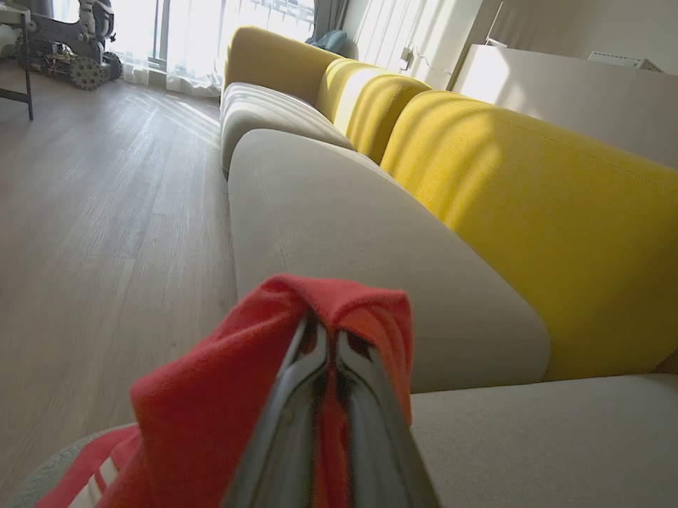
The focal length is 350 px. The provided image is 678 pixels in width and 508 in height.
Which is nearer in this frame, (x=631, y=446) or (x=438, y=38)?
(x=631, y=446)

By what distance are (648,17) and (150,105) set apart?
8.989 feet

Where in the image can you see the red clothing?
[210, 415]

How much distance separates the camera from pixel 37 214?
1039mm

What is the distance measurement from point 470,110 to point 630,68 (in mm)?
409

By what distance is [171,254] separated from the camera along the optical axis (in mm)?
1072

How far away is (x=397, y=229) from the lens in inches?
30.94

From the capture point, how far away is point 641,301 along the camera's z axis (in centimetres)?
62.1

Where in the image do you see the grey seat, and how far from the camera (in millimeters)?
(585, 437), 425 millimeters

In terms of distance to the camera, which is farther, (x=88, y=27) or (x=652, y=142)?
(x=88, y=27)

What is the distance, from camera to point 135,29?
2.82m

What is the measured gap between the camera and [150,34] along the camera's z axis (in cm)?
287.3

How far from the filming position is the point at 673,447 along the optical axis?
45.3 cm

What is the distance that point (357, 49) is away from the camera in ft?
8.83

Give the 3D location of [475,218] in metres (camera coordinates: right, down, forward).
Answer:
(0.353, -0.092, 0.923)

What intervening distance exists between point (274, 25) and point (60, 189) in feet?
8.53

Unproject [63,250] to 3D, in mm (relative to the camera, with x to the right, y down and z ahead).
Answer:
(-767, -10, 945)

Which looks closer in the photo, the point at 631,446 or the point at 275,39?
the point at 631,446

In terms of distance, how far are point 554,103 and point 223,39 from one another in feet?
9.48
